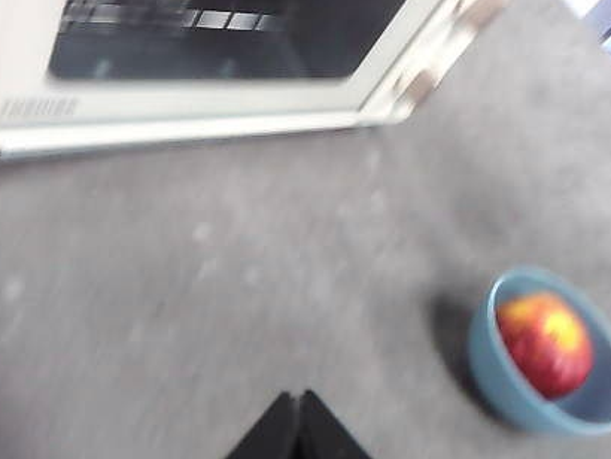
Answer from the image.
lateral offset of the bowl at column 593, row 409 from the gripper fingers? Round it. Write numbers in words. twenty centimetres right
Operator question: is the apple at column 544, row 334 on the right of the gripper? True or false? true
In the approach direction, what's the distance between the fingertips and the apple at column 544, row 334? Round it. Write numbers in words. thirty centimetres
